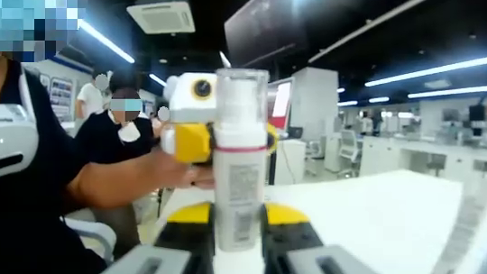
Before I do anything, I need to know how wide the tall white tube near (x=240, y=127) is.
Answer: 28 millimetres
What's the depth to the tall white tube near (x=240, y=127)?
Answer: 99 millimetres
